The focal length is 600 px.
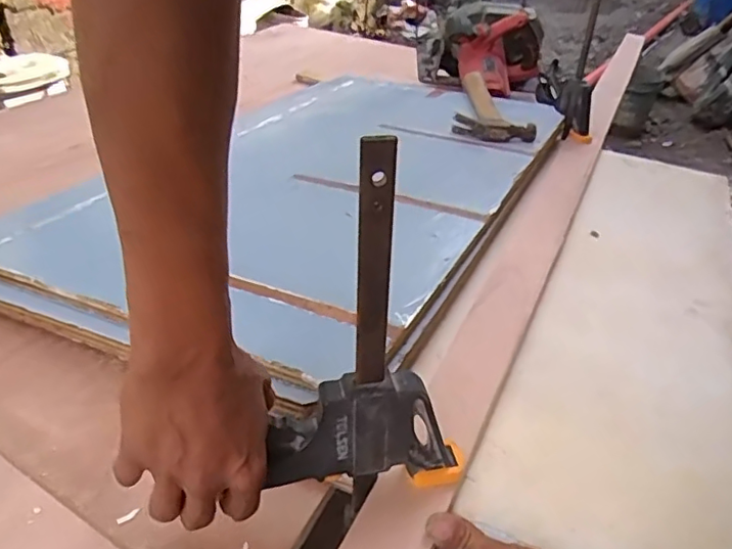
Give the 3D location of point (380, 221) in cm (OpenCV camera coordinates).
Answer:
(0.8, -2.8, 31.5)

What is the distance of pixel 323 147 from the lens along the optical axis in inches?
40.01

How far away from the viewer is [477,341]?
22.81 inches

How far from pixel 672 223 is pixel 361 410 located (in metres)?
0.67

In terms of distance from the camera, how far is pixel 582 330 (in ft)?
2.04

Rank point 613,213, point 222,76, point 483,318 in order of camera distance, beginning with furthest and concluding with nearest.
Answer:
point 613,213 > point 483,318 > point 222,76

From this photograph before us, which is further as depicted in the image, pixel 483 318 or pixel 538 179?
pixel 538 179

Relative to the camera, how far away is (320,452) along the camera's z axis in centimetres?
39.1

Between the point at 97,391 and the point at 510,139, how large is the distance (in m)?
0.68

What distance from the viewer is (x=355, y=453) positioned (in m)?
0.40

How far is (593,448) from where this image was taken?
48.4 cm

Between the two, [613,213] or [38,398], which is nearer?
[38,398]

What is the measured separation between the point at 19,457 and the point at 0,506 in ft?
0.27

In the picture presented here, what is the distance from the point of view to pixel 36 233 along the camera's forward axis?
2.245 ft

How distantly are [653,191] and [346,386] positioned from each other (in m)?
0.77

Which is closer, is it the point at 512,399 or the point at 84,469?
the point at 84,469

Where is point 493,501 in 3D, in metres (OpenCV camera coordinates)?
(0.096, 0.171, 0.438)

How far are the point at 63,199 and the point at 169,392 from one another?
1.713 feet

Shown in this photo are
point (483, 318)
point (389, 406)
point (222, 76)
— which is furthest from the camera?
point (483, 318)

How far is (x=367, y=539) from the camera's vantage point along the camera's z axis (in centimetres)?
38.6

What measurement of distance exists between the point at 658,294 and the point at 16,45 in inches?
97.10

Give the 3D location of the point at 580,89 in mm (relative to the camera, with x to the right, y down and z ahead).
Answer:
(377, -325, 1039)

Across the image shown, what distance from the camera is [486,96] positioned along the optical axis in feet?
3.60
